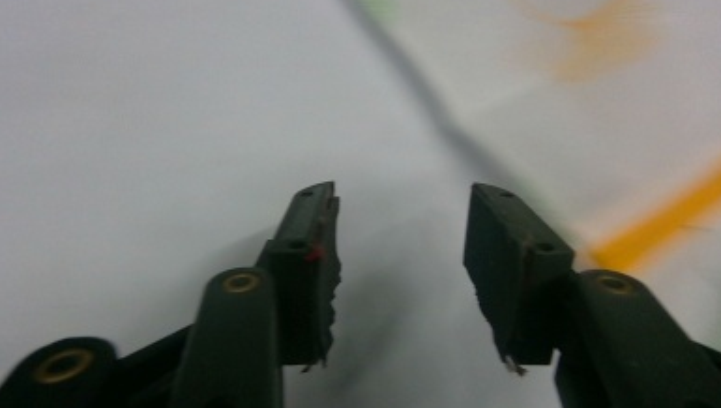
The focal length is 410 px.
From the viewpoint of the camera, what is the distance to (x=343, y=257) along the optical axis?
137 mm

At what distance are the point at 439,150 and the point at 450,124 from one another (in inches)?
0.56

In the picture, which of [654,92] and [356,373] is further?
[654,92]

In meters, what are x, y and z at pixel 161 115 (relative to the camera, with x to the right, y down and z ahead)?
(-0.079, -0.035, 0.161)

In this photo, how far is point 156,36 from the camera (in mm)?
180

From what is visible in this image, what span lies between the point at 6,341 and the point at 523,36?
0.230m

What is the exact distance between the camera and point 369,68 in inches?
6.99

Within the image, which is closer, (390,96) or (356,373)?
(356,373)

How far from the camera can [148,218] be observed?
0.141 metres

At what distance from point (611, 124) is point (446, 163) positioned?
77mm

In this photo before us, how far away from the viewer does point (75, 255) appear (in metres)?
0.133

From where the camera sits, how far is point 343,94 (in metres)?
0.171

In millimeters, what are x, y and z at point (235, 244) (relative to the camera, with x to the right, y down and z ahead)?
(-43, 14, 139)

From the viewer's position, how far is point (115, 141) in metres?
0.154

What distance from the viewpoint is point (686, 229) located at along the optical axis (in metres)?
0.148

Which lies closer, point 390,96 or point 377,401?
point 377,401

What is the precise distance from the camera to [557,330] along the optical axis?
74mm

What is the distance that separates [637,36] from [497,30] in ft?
0.239

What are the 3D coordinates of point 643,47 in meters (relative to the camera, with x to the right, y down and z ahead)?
(0.138, -0.076, 0.195)

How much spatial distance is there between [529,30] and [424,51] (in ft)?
0.184

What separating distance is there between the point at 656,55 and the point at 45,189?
10.51 inches
